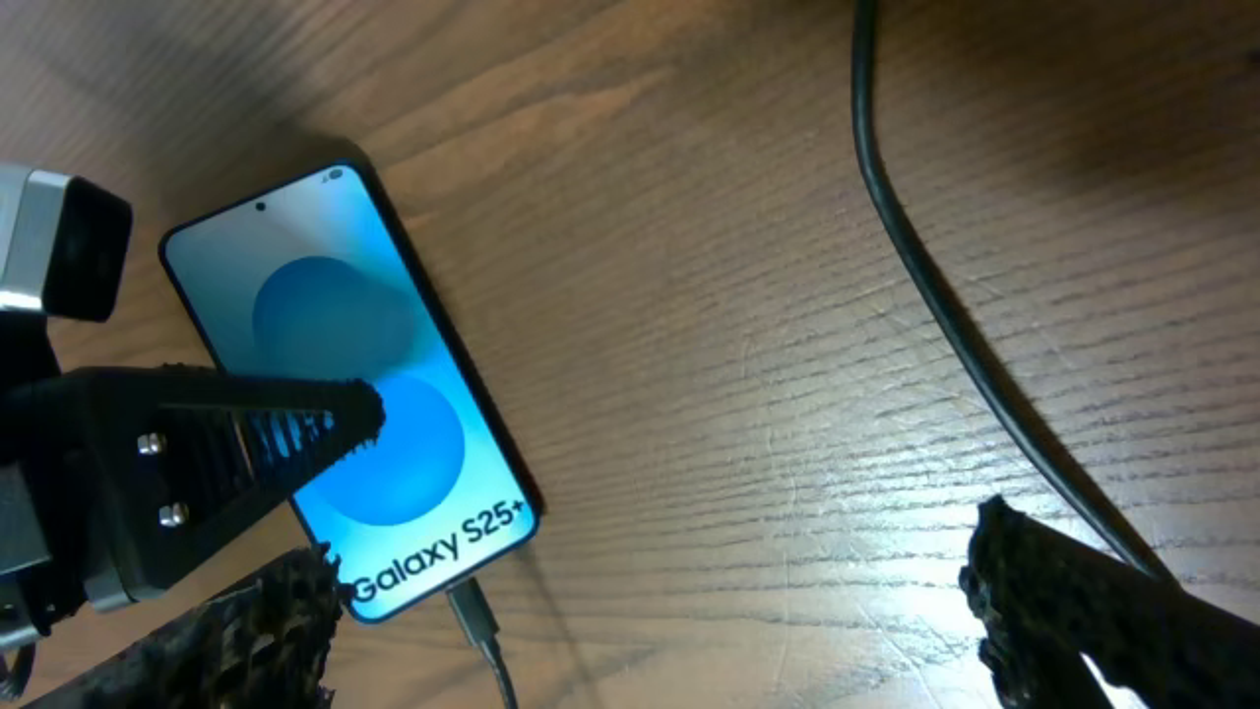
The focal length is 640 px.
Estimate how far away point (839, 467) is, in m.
0.18
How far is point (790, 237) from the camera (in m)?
0.17
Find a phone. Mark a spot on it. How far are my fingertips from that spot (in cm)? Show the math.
Where the fingertips would meet: at (622, 586), depth ~ 9.5 cm
Phone: at (308, 296), depth ~ 23.6 cm
Forward = object depth - fingertip depth = 23.6 - 9.5 = 14.1 cm
Right of the fingertips ~ -11.7 cm
Down from the fingertips ~ -5.5 cm
Total distance = sqrt(forward**2 + right**2 + down**2) = sqrt(14.1**2 + (-11.7)**2 + (-5.5)**2) = 19.1 cm
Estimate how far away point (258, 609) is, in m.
0.08
